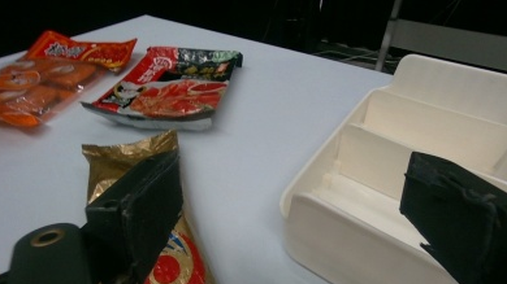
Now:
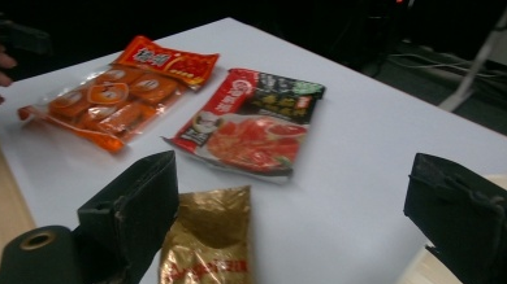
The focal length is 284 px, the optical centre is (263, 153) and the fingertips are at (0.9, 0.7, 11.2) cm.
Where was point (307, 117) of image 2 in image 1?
[226, 77]
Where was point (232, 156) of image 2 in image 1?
[155, 109]
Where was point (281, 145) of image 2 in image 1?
[203, 96]
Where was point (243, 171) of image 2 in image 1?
[168, 121]
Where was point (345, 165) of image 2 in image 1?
[265, 110]
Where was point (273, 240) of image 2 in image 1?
[203, 174]
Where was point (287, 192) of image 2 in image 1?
[213, 137]
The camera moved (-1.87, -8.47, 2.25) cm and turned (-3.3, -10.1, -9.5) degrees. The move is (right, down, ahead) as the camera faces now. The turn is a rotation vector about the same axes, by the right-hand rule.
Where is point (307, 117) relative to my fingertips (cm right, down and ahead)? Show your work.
Same point in image 1: (226, 77)
Lens distortion: small
With the camera's turn undone = (226, 77) rotated by (3.3, 10.1, 9.5) degrees = (290, 59)
Parallax in y = 59 - 117 = -58 px
Pixels from centre = 59 - 153 = -94 px
Depth = (focal length * move down - pixels from centre * move ahead) / parallax = (284 * (-8.47) - (-94) * 2.25) / (-58) = (-2405.48 - (-211.5)) / (-58) = -2193.98 / (-58) = 37.8 cm
Right of the camera = (x - centre x) * depth / focal length = (307 - 263) * 37.8 / 284 = 5.9 cm
Down from the camera = (y - centre y) * depth / focal length = (117 - 153) * 37.8 / 284 = -4.8 cm
From the fingertips = (right, down, depth) - fingertips = (5.9, -4.8, 37.8) - (0.9, 0.7, 11.2) = (5.0, -5.5, 26.6) cm
Between the fingers? no
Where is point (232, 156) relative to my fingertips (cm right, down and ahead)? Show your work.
Same point in image 1: (155, 109)
Lens distortion: small
With the camera's turn undone = (155, 109) rotated by (3.3, 10.1, 9.5) degrees = (218, 82)
Parallax in y = 82 - 156 = -74 px
Pixels from centre = 82 - 153 = -71 px
Depth = (focal length * move down - pixels from centre * move ahead) / parallax = (284 * (-8.47) - (-71) * 2.25) / (-74) = (-2405.48 - (-159.75)) / (-74) = -2245.73 / (-74) = 30.3 cm
Right of the camera = (x - centre x) * depth / focal length = (232 - 263) * 30.3 / 284 = -3.3 cm
Down from the camera = (y - centre y) * depth / focal length = (156 - 153) * 30.3 / 284 = 0.3 cm
From the fingertips = (right, down, depth) - fingertips = (-3.3, 0.3, 30.3) - (0.9, 0.7, 11.2) = (-4.2, -0.4, 19.1) cm
Between the fingers? no
